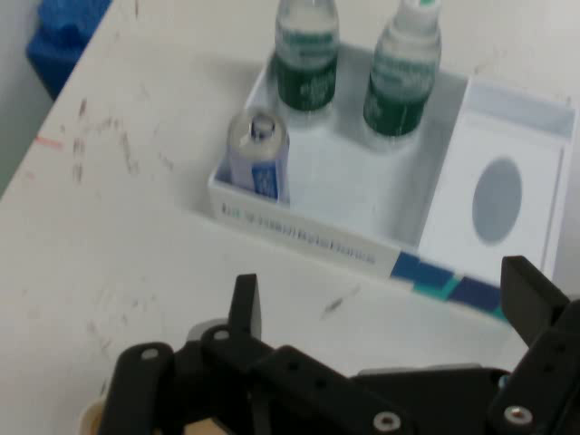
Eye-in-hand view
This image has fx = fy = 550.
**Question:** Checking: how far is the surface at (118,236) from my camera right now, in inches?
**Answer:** about 21.4 in

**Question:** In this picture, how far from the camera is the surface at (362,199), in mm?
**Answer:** about 561 mm

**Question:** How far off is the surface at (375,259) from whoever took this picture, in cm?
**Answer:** about 49.0 cm

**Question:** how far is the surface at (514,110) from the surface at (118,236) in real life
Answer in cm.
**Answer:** about 41.0 cm

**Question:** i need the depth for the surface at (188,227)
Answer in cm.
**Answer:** about 54.9 cm

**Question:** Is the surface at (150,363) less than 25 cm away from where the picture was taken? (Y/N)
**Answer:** Y

